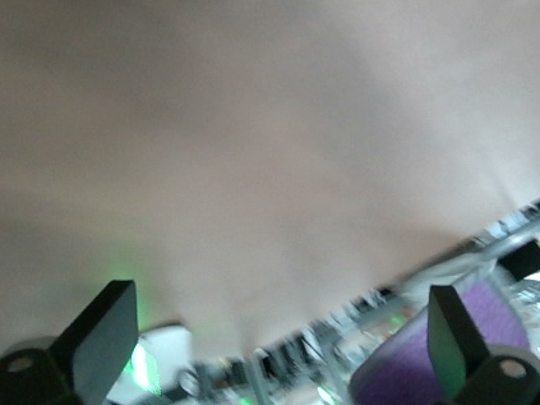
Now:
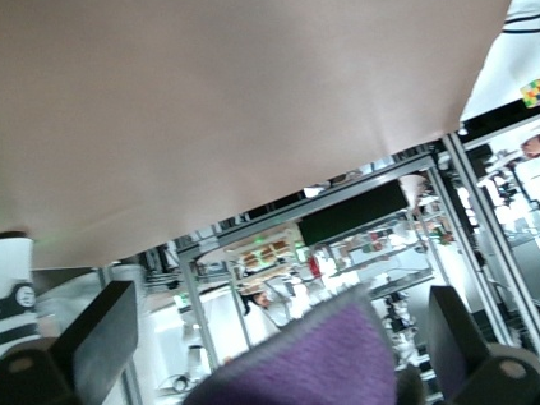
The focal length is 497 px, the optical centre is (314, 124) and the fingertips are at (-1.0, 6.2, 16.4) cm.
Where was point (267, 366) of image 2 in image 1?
[416, 341]
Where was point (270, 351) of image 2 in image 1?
[419, 326]
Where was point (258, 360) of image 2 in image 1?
[410, 336]
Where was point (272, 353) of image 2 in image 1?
[421, 328]
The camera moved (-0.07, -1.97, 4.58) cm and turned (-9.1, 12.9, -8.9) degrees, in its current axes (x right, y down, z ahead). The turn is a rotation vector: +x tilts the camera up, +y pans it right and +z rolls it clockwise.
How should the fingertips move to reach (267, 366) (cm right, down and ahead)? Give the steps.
In image 1: (416, 341)
Lens distortion: small
With the camera's turn undone = (416, 341) rotated by (9.1, -12.9, 8.9) degrees = (274, 254)
Parallax in y = 254 − 366 = -112 px
Pixels from centre = 254 − 124 = 130 px
Depth = (focal length × move down − pixels from centre × move ahead) / parallax = (497 × (-1.97) − 130 × 4.58) / (-112) = (-979.09 − 595.4) / (-112) = -1574.49 / (-112) = 14.1 cm
Right of the camera = (x − centre x) × depth / focal length = (267 − 314) × 14.1 / 497 = -1.3 cm
Down from the camera = (y − centre y) × depth / focal length = (366 − 124) × 14.1 / 497 = 6.9 cm
From the fingertips = (right, down, depth) − fingertips = (-1.3, 6.9, 14.1) − (-1.0, 6.2, 16.4) = (-0.3, 0.7, -2.3) cm
Between the fingers? yes
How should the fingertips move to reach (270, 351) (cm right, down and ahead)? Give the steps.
In image 1: (419, 326)
Lens distortion: small
With the camera's turn undone = (419, 326) rotated by (9.1, -12.9, 8.9) degrees = (279, 241)
Parallax in y = 241 − 351 = -110 px
Pixels from centre = 241 − 124 = 117 px
Depth = (focal length × move down − pixels from centre × move ahead) / parallax = (497 × (-1.97) − 117 × 4.58) / (-110) = (-979.09 − 535.86) / (-110) = -1514.95 / (-110) = 13.8 cm
Right of the camera = (x − centre x) × depth / focal length = (270 − 314) × 13.8 / 497 = -1.2 cm
Down from the camera = (y − centre y) × depth / focal length = (351 − 124) × 13.8 / 497 = 6.3 cm
From the fingertips = (right, down, depth) − fingertips = (-1.2, 6.3, 13.8) − (-1.0, 6.2, 16.4) = (-0.2, 0.1, -2.6) cm
Between the fingers? maybe
